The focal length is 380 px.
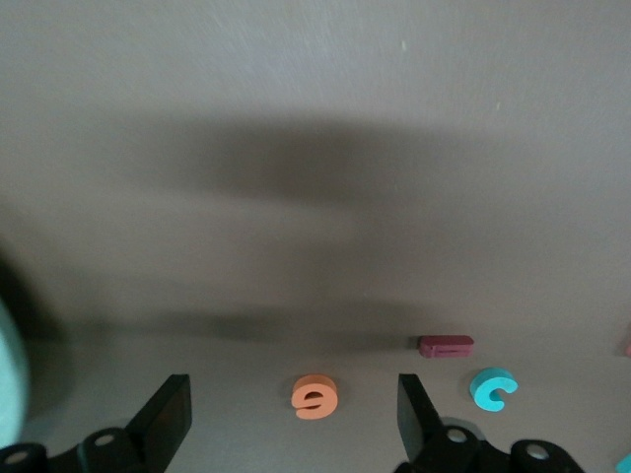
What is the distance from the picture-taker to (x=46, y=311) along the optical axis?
0.620 feet

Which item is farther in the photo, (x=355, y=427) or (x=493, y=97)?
(x=355, y=427)

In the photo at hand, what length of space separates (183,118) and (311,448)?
0.651 ft

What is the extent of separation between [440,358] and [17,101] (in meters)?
0.232

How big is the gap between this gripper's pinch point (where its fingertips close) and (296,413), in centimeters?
6.7

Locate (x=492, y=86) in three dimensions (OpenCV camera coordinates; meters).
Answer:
(0.073, -0.065, 0.159)

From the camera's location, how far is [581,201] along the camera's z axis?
0.589 ft

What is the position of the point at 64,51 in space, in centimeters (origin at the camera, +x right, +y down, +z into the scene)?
(-10.0, -7.4, 14.9)

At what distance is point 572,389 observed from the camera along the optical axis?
22.2 centimetres

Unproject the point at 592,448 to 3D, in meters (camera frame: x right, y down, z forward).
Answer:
(0.173, 0.132, 0.240)

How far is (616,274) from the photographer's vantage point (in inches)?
7.67

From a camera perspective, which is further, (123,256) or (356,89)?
(123,256)

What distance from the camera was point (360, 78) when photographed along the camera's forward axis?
0.156m

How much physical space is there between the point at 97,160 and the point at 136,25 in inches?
2.28

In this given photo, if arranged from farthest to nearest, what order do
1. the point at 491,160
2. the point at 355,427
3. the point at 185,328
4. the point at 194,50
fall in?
the point at 355,427
the point at 185,328
the point at 491,160
the point at 194,50

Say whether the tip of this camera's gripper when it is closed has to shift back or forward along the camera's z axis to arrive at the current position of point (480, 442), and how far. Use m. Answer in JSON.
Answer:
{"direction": "back", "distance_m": 0.060}

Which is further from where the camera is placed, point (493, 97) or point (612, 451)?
point (612, 451)

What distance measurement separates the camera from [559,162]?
17.2 centimetres

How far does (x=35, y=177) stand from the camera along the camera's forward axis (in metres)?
0.166

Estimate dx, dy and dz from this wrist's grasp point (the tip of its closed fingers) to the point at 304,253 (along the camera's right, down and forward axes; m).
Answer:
(0.003, -0.056, 0.020)

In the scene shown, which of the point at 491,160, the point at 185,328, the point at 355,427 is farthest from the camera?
the point at 355,427

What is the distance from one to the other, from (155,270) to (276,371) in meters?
0.084

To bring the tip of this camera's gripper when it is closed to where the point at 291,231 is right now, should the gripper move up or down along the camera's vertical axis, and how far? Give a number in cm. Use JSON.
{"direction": "up", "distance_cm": 6.7}

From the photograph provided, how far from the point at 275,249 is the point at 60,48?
118 mm

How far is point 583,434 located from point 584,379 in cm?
4.4

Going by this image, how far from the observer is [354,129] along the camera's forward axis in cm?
16.4

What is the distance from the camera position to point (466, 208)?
0.586 ft
